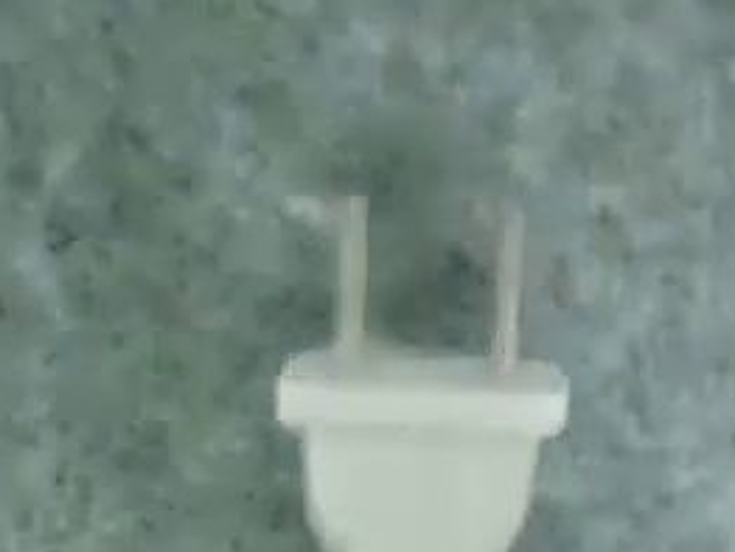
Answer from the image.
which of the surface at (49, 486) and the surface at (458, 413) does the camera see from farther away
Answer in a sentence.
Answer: Depth comparison of the surface at (49, 486) and the surface at (458, 413): the farther is the surface at (49, 486).
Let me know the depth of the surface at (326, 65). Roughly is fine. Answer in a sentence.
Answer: From the lens, the surface at (326, 65) is about 12 centimeters away.
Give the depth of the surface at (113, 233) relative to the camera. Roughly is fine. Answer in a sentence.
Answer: The camera depth at the surface at (113, 233) is 12 centimeters.
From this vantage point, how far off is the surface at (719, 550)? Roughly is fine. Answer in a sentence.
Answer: Along the camera's viewing axis, the surface at (719, 550) is 13 centimeters out.
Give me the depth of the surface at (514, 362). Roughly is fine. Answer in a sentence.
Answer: The z-distance from the camera to the surface at (514, 362) is 11 centimeters.
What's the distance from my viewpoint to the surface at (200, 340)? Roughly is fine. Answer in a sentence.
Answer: The distance between the lens and the surface at (200, 340) is 13 centimeters.
